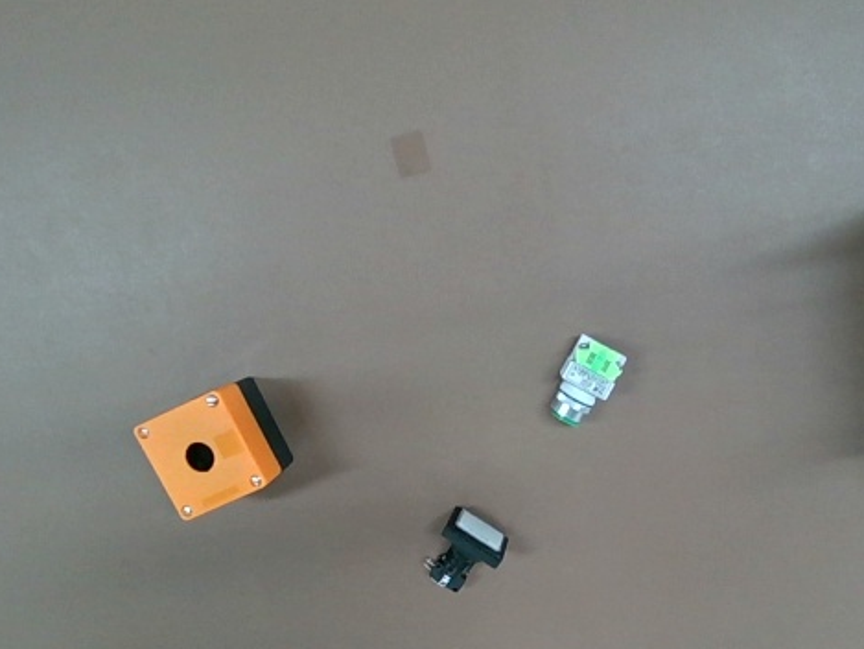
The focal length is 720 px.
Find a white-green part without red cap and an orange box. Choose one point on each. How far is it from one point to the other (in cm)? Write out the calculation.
White-green part without red cap: pixel (592, 369), depth ≈ 51.8 cm
Orange box: pixel (216, 448), depth ≈ 50.4 cm
Gap in the image plane ≈ 27.3 cm
Depth gap = 51.8 − 50.4 = 1.4 cm
Total distance = √(gap in the image plane² + depth gap²) = √(27.3² + 1.4²) = 27.3 cm
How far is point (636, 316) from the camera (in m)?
0.535
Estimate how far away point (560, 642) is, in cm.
59.7
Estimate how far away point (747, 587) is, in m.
0.579
